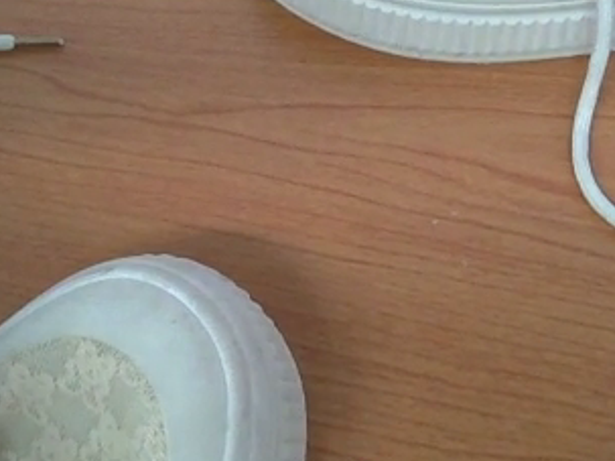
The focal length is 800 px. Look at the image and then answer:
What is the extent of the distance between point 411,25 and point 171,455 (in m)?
0.153

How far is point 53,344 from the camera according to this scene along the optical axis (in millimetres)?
192

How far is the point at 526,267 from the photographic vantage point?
235 millimetres

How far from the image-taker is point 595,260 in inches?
9.16

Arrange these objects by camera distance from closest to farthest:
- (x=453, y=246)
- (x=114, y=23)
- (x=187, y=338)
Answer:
(x=187, y=338) → (x=453, y=246) → (x=114, y=23)

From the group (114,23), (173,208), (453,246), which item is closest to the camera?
(453,246)

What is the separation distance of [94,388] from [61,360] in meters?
0.011

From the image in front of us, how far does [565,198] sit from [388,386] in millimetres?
80

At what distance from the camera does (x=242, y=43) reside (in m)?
0.286

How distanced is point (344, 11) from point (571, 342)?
125 mm

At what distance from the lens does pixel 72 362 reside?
19.1 cm

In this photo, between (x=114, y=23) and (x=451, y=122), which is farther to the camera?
(x=114, y=23)

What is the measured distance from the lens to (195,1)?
0.978 feet

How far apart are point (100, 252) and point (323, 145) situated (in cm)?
8.1

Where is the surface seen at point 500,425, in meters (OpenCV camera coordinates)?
(0.053, 0.053, 0.217)

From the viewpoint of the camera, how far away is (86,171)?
0.272 metres

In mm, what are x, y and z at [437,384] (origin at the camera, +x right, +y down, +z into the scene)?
(37, 44, 224)

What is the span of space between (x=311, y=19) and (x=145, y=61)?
0.210 feet

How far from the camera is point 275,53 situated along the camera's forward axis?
28.2 centimetres

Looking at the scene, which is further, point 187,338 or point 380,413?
point 380,413

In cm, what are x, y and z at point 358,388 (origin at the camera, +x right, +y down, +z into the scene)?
(1.4, 4.5, 22.7)

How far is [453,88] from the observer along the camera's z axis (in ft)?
0.870
